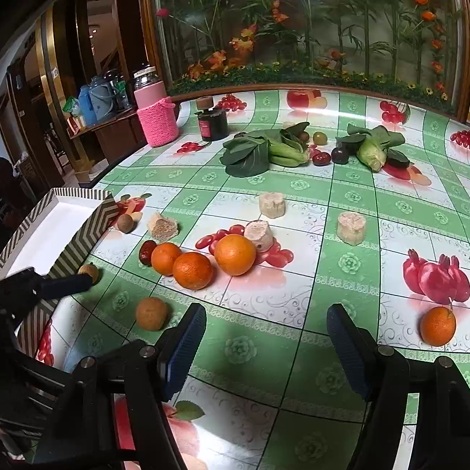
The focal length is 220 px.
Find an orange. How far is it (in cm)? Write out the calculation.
Pixel: (235, 252)
Opposite edges: (220, 239), (249, 268)
Apparent size = √((249 - 220)² + (268 - 239)²) = 41 px
Physical size ≈ 3.3 cm
Depth = focal length · physical size / apparent size = 220 · 3.3 / 41 = 17.7 cm
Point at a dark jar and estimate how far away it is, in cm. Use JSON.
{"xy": [213, 123], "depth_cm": 36.2}
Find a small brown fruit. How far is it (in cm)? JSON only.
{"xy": [150, 310], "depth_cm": 14.8}
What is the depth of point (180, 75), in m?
1.00
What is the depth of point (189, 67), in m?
0.95
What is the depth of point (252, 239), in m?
0.19
